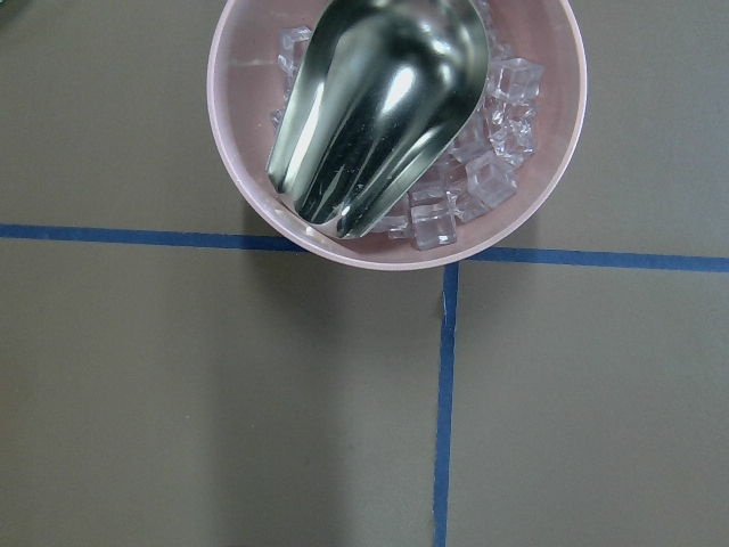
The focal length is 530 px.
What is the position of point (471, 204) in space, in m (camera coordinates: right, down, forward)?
(0.064, -0.041, 0.323)

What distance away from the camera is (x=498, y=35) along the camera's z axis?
0.325 m

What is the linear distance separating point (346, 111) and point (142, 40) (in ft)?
0.619

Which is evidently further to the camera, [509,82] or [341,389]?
[341,389]

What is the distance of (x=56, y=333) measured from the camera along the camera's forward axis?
1.233 feet

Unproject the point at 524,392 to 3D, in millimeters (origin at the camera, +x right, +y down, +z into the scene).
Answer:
(110, 84, 364)

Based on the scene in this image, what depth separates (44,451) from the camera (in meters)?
0.373

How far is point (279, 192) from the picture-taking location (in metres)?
0.309

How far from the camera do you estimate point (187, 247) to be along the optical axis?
0.375 m

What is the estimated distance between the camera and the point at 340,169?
30.7 centimetres

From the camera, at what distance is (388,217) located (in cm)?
32.0

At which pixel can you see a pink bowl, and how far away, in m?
(234, 137), 0.298 m

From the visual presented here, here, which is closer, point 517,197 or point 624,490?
point 517,197

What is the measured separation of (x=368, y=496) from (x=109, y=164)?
298 millimetres

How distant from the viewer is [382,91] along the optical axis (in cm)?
29.7

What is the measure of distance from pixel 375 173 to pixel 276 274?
113mm

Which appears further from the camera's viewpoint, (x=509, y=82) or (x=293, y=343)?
(x=293, y=343)
